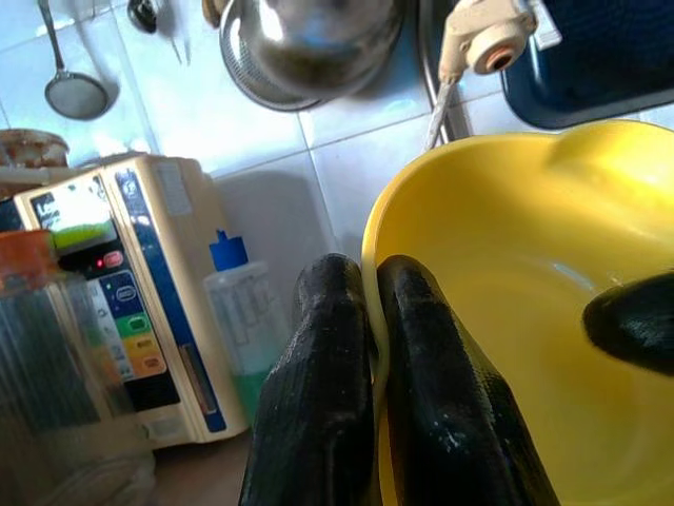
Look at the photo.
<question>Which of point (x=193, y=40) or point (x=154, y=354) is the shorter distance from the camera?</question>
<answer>Point (x=154, y=354)</answer>
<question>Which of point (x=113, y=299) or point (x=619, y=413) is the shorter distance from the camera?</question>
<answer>Point (x=619, y=413)</answer>
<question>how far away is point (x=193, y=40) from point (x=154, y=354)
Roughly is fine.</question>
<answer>378 mm</answer>
